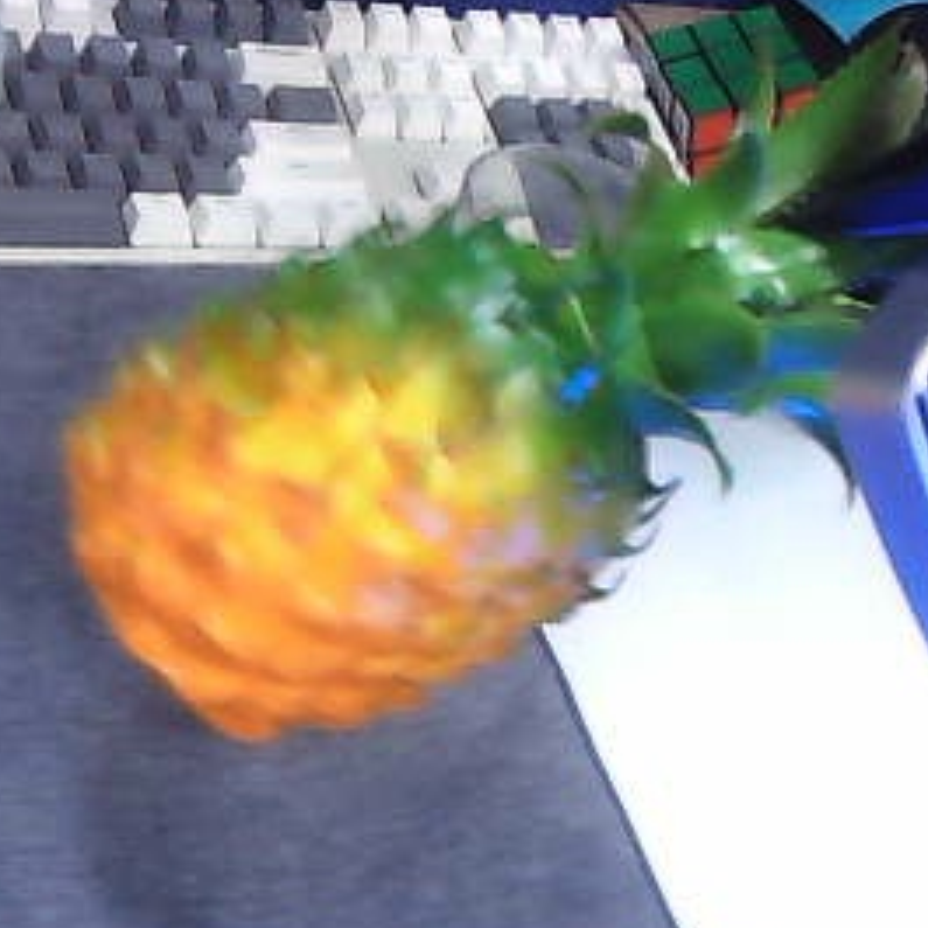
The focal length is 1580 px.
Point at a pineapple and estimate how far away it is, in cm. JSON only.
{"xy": [372, 471], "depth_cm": 30.4}
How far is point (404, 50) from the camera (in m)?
0.638
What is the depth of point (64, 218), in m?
0.541
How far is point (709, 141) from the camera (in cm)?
64.7
